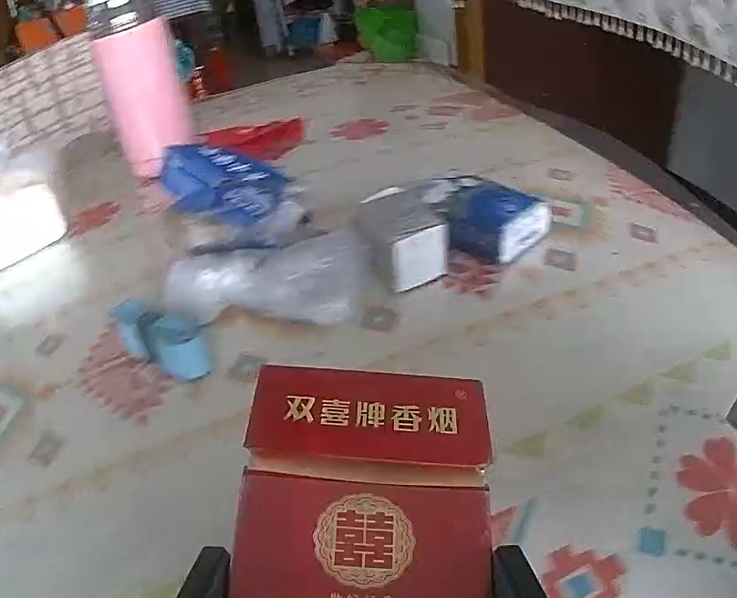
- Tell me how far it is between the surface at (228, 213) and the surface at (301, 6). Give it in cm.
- The distance is about 386.9 centimetres.
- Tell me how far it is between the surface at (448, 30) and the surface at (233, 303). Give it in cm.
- The distance is about 285.2 centimetres.
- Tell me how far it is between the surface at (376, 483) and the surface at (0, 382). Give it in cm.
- The distance is about 28.9 centimetres.
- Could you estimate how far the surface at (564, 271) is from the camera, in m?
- That's 0.309 metres.
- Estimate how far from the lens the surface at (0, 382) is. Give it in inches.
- It's about 11.5 inches away.
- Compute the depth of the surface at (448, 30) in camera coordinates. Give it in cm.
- About 270.9 centimetres from the camera.
